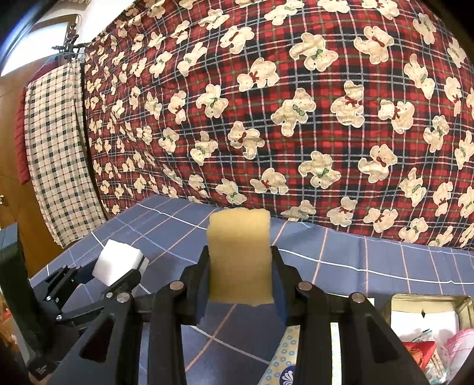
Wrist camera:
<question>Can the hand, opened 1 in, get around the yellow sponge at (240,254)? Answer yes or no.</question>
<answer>No.</answer>
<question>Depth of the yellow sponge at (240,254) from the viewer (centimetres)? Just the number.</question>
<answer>10.7</answer>
